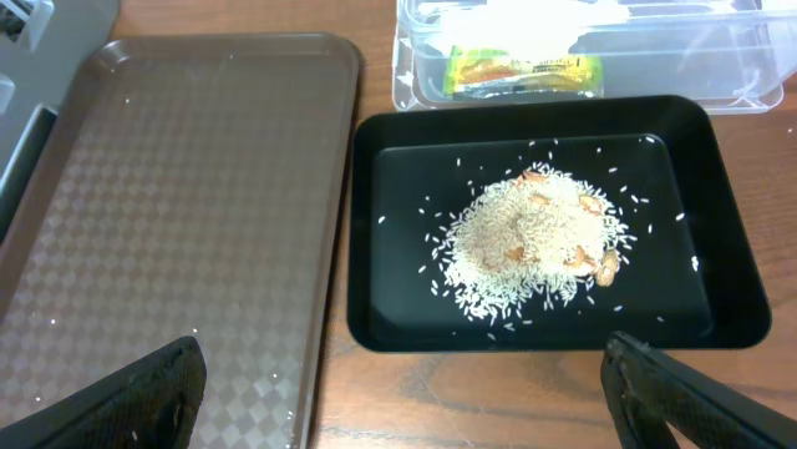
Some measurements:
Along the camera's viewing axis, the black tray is 351 millimetres out.
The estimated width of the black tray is 188 millimetres.
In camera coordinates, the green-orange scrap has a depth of 339 millimetres.
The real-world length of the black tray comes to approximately 272 millimetres.
